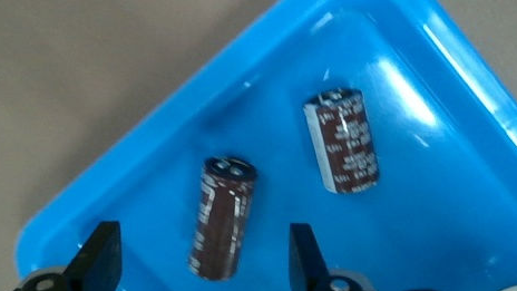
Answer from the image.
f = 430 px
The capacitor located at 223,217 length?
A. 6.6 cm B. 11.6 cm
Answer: A.
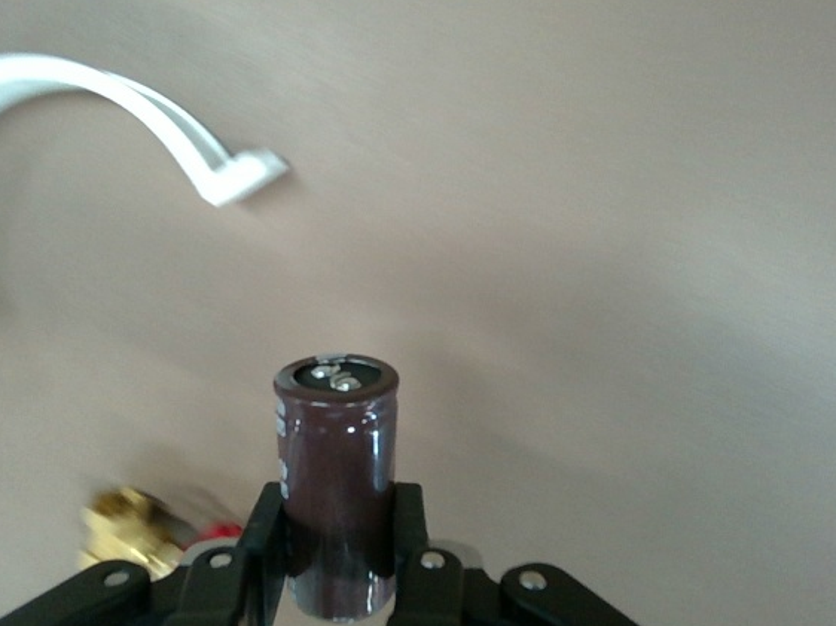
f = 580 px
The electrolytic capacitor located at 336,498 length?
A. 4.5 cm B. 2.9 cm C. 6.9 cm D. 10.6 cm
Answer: C.
